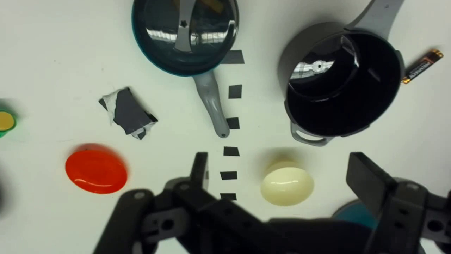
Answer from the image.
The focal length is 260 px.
**Question:** Of the battery seen at (422, 66) and the pale yellow bowl seen at (287, 187), which lies nearer to the camera? Use a full sentence.
**Answer:** Measured from the camera, the closer of the battery seen at (422, 66) and the pale yellow bowl seen at (287, 187) is the battery.

**Question:** For a two-finger grasp, how wide is the pale yellow bowl seen at (287, 187)? A rough figure will do. Use a full sentence.
**Answer:** To grasp the pale yellow bowl seen at (287, 187), the gripper must open about 8 centimetres.

**Question:** Can you estimate how wide the red plate seen at (96, 170) actually is? A rough figure will do. Use a full sentence.
**Answer:** The span of the red plate seen at (96, 170) from edge to edge is 10 centimetres.

**Question:** What's the z-distance of the red plate seen at (96, 170) from the camera? A rough figure will do. Use a full sentence.
**Answer:** From the viewpoint of this photo, the red plate seen at (96, 170) is 42 centimetres away.

